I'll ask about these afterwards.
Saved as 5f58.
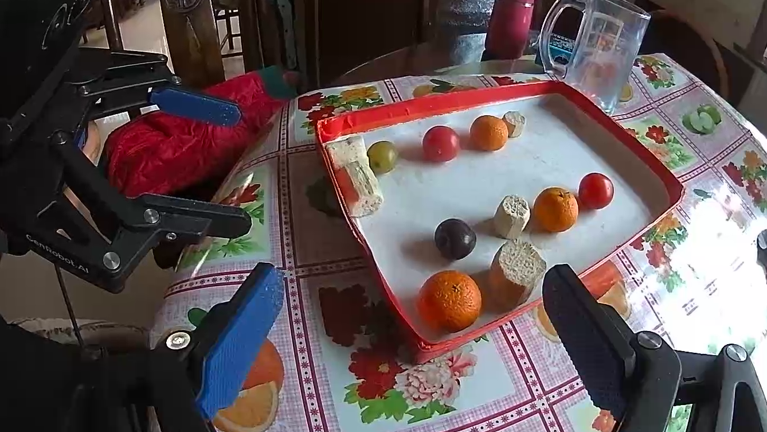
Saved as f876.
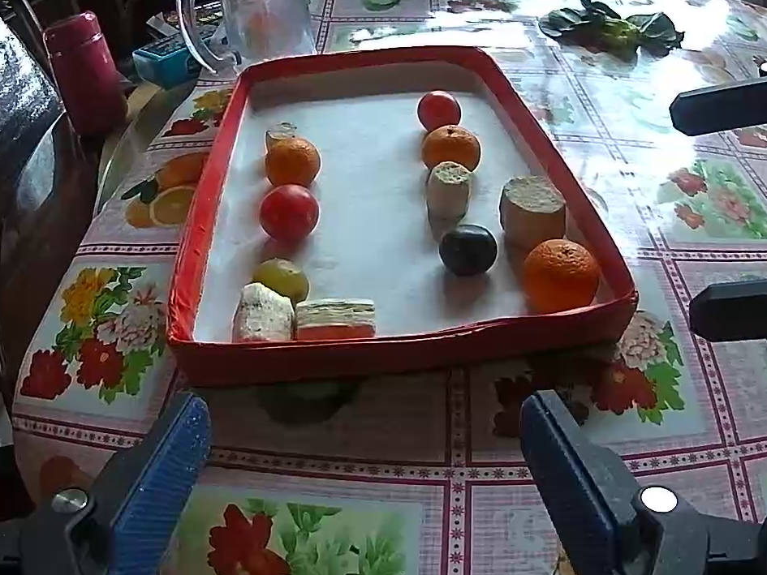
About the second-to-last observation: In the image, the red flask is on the right.
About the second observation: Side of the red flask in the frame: left.
